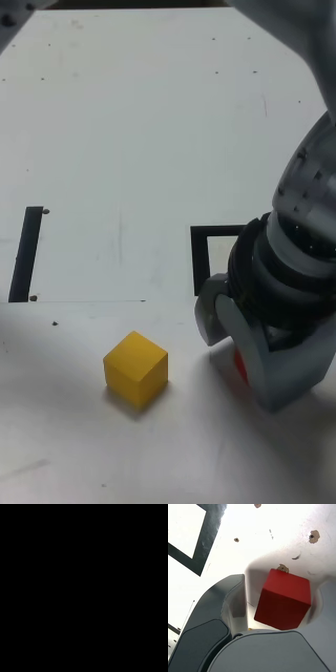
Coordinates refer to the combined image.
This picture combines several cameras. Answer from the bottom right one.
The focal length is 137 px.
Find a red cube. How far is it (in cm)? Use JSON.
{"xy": [282, 600], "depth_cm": 10.7}
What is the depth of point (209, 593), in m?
0.096
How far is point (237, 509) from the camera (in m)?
0.123
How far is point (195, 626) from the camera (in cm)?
7.3
